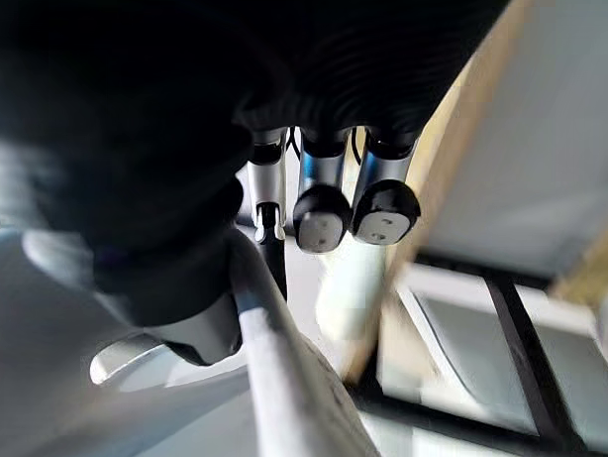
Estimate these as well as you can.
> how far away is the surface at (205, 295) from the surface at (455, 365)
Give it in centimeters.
76.1 centimeters
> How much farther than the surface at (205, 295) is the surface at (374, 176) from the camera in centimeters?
3.2 centimeters
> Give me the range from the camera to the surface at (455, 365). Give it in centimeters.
67.9 centimeters
